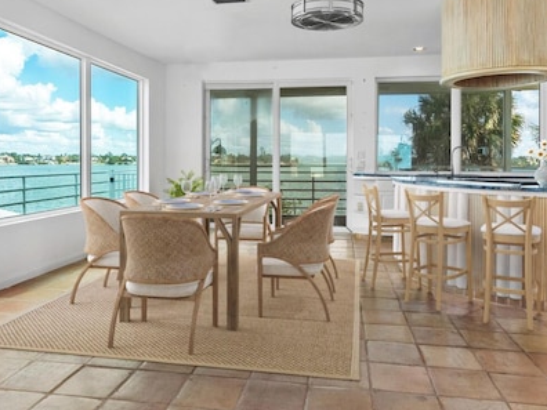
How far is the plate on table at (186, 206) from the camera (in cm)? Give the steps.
Edges: (163, 207), (203, 205)
Actual span ≈ 28.4 cm
Span in pixels = √((203 - 163)² + (207 - 205)²) = 40 px
Focal length ≈ 460 px
Distance = focal length · actual span / span in pixels = 460 · 28.4 / 40 = 326.6 cm
